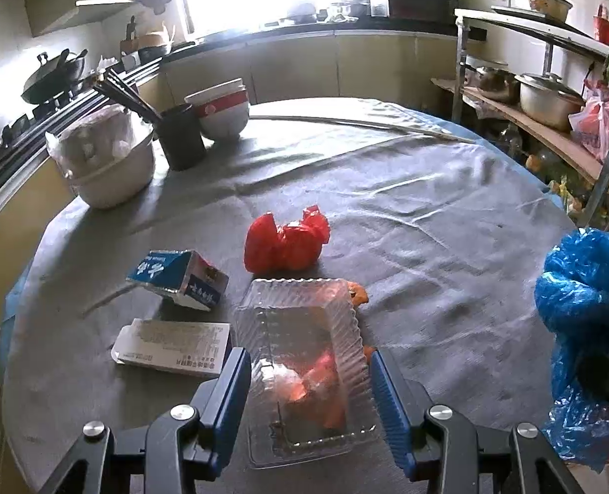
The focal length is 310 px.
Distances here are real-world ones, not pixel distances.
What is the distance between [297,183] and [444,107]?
1423 millimetres

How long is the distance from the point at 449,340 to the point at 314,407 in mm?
168

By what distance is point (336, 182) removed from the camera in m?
0.404

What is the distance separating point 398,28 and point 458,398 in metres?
1.668

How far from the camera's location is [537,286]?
137mm

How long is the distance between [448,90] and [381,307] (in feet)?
4.864

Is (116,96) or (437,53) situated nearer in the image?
(116,96)

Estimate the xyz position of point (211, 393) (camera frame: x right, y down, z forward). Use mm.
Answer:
(-30, 46, 86)

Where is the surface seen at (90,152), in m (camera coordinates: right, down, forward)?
(-0.339, -0.160, 0.381)

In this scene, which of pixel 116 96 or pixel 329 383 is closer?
pixel 329 383

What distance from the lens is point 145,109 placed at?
1.418ft

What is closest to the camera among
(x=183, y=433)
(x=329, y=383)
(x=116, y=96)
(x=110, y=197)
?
(x=183, y=433)

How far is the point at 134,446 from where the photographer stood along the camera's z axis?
0.060 meters

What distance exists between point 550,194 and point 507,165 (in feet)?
0.271

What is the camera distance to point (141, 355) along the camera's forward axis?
0.223 meters

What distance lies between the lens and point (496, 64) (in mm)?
937

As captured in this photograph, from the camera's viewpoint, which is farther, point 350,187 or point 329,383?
point 350,187

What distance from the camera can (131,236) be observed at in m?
0.378

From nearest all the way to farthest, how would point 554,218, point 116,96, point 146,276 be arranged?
point 146,276
point 554,218
point 116,96

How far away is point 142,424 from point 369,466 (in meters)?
0.182

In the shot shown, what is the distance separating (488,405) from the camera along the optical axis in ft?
0.577

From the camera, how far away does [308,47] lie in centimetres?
128.9

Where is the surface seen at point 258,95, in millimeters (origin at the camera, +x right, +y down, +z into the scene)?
(-234, -791, 1429)
